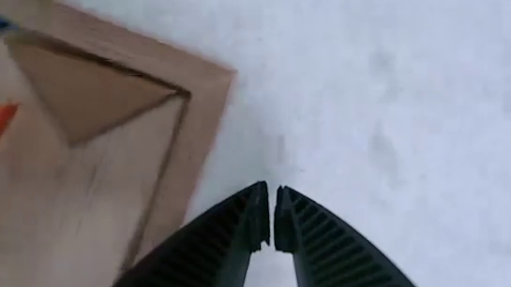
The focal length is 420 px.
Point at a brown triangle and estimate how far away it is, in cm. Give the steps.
Position in the image: (82, 93)
Edge pixels: (69, 143), (101, 58)
Size in pixels = √((101 - 69)² + (143 - 58)²) = 91 px
Real size ≈ 2.8 cm
Depth = focal length · real size / size in pixels = 420 · 2.8 / 91 = 12.9 cm
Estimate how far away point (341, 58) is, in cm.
12.5
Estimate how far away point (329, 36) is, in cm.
12.3
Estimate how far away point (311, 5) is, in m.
0.122
